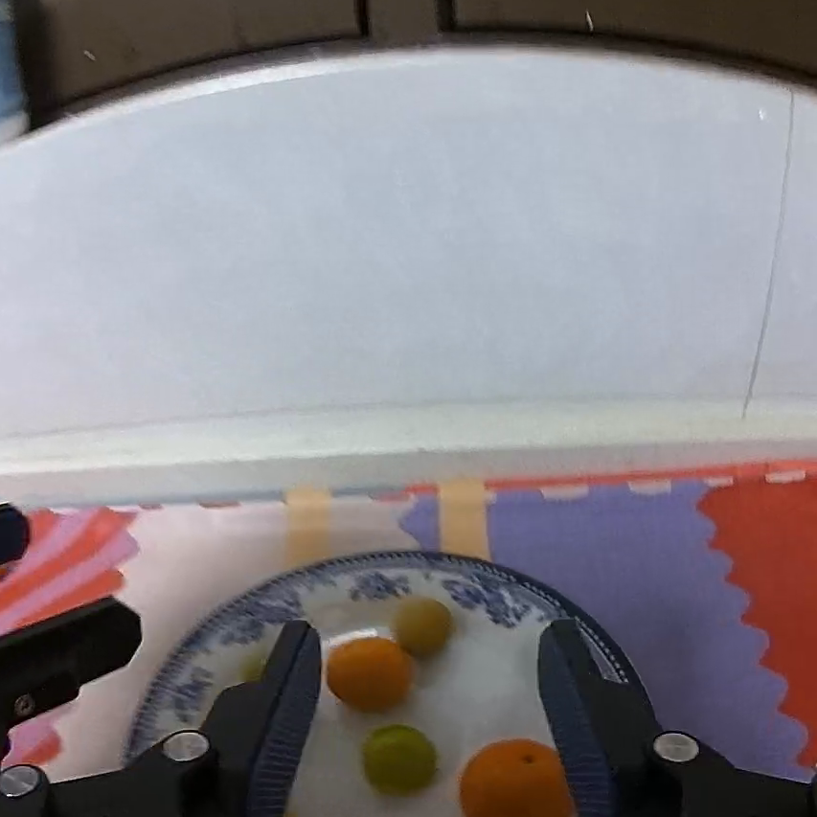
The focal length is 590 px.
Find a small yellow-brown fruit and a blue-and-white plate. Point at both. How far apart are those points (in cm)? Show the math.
Small yellow-brown fruit: at (426, 626), depth: about 25.1 cm
Blue-and-white plate: at (517, 583), depth: about 27.3 cm
Difference in the image plane: about 4.5 cm
Depth difference = 27.3 - 25.1 = 2.2 cm
Distance = sqrt(difference in the image plane^2 + depth difference^2) = sqrt(4.5^2 + 2.2^2) = 5.0 cm
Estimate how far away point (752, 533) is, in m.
0.30
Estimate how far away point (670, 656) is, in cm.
24.8
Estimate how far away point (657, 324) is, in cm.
28.8
